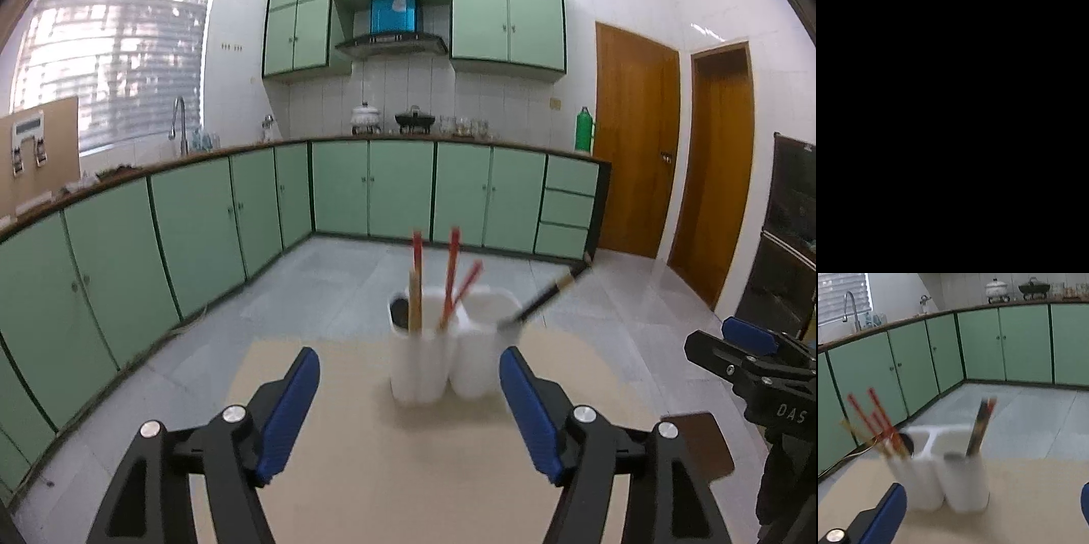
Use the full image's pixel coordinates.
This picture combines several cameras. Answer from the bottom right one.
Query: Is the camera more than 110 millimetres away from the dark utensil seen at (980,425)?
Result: yes
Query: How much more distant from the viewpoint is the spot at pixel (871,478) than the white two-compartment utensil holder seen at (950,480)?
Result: approximately 166 millimetres
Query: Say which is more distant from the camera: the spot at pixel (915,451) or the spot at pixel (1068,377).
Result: the spot at pixel (1068,377)
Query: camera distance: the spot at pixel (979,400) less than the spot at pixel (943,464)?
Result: no
